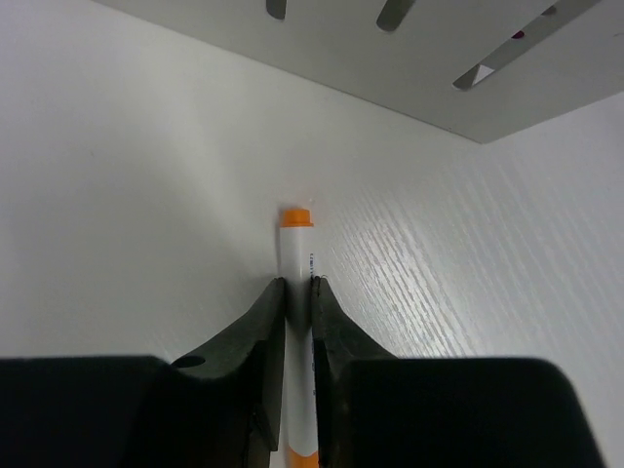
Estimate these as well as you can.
Relative to the camera, the surface at 579,344 sits at a depth of 6.6 inches.
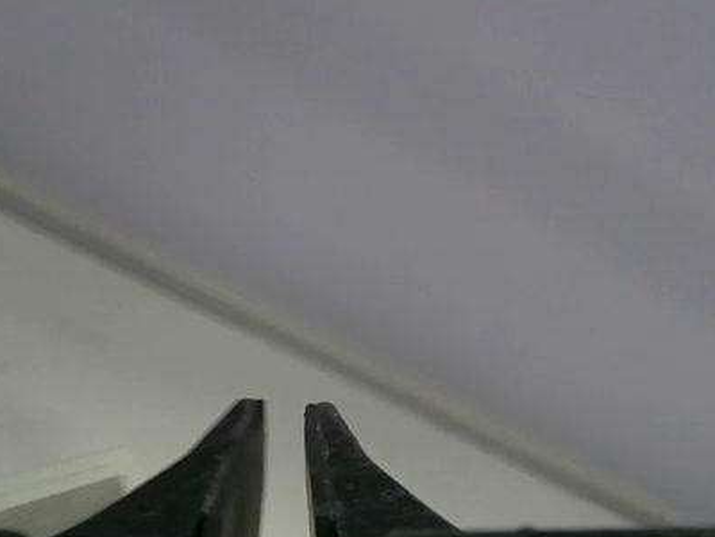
Relative to the camera, the surface at 304,403 sits at a depth of 24.4 inches.
